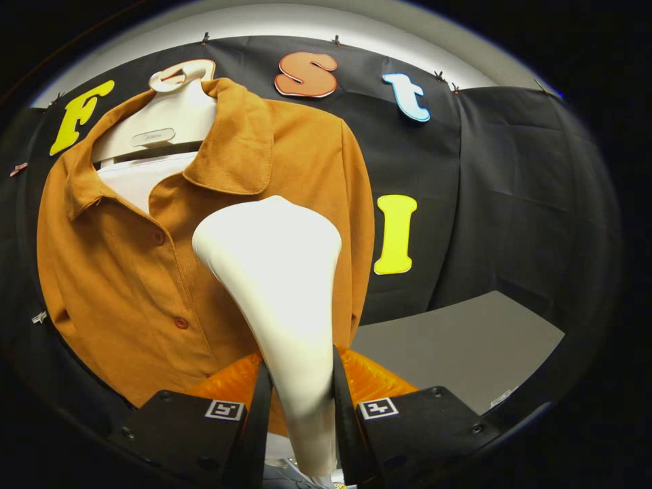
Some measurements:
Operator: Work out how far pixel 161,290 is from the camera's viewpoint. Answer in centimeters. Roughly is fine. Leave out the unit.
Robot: 15
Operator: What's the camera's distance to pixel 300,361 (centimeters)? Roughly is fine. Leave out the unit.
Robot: 10
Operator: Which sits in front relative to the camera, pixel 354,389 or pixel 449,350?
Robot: pixel 354,389
